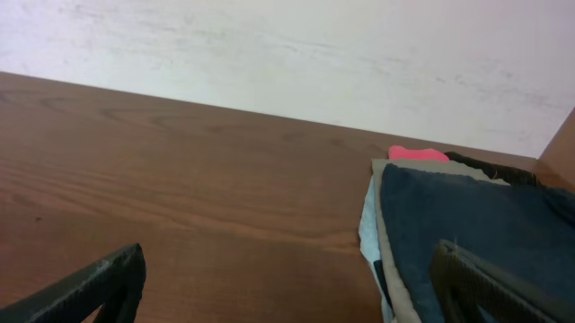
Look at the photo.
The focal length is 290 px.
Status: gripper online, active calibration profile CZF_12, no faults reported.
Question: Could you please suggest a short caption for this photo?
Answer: Folded fabrics on a wooden surface

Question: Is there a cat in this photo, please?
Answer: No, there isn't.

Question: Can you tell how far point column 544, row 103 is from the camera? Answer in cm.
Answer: 55 cm

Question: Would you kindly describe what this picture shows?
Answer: A stack of folded fabrics, with a dark navy one in front, sits at the right of a brown wooden surface, with a white wall behind and dark gripper fingers at the lower corners.

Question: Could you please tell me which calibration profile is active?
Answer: The active calibration profile is CZF_12.

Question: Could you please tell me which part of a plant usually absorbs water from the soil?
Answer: The roots usually absorb water from the soil.

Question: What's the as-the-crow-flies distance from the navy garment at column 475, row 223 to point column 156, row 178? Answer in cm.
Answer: 40 cm

